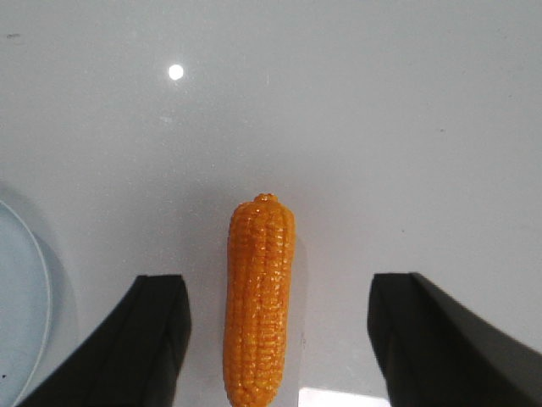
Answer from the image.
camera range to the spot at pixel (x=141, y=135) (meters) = 0.318
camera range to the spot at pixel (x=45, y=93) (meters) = 0.325
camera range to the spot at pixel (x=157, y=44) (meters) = 0.334
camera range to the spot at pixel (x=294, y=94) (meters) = 0.325
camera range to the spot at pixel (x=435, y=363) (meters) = 0.083
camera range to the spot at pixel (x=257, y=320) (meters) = 0.249
